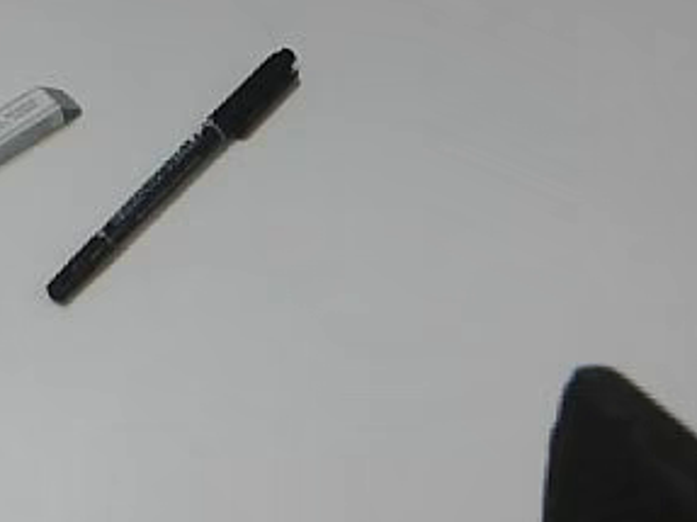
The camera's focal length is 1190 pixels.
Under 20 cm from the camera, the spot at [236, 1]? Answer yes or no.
No
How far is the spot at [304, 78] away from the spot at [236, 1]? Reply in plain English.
Estimated: 5.1 cm.
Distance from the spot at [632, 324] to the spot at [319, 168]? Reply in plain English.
~12.5 cm
